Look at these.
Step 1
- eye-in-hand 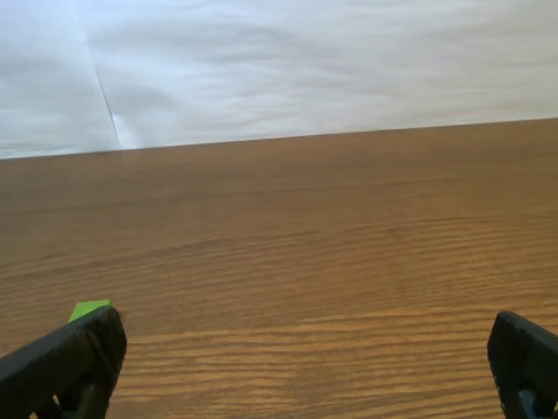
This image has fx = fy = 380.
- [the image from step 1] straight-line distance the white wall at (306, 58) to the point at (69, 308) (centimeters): 44
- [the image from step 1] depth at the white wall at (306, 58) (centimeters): 57
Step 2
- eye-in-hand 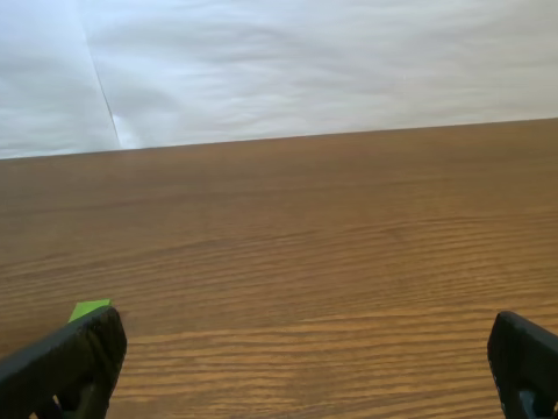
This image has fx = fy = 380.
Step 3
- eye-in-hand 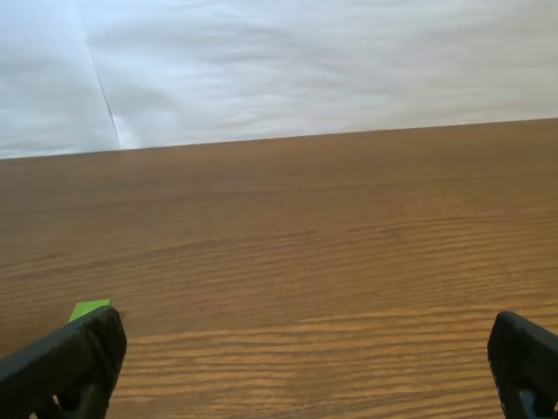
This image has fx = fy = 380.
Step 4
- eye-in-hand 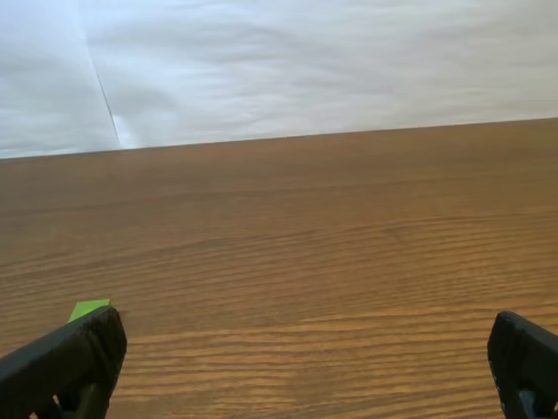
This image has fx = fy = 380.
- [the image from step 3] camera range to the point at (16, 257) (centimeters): 42
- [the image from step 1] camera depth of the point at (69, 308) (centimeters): 35
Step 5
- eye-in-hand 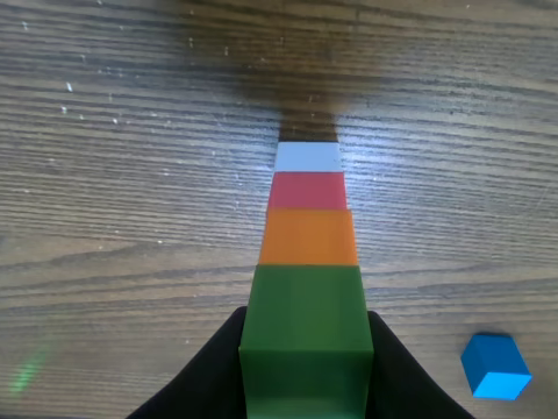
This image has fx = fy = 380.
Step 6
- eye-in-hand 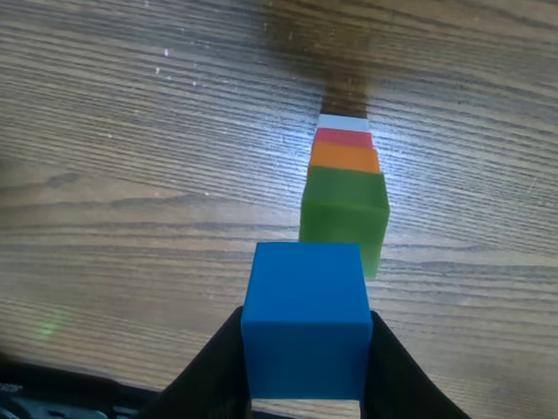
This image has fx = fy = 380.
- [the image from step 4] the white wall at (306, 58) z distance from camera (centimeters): 57
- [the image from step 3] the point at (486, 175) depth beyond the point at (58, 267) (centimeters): 8
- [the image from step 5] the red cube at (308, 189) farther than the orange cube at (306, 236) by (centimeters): 2
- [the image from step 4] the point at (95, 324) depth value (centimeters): 9
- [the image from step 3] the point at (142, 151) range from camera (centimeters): 62
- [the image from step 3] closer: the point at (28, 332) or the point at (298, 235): point at (28, 332)
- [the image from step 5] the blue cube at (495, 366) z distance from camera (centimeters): 21
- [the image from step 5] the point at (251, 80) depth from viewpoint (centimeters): 15
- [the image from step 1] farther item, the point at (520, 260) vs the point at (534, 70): point at (534, 70)
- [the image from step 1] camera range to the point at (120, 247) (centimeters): 42
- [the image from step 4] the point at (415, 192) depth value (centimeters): 46
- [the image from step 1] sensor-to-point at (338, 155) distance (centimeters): 56
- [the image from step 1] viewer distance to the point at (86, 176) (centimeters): 56
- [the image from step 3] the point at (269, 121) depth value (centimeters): 62
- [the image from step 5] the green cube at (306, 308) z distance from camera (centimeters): 9
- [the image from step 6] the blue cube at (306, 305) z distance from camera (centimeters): 8
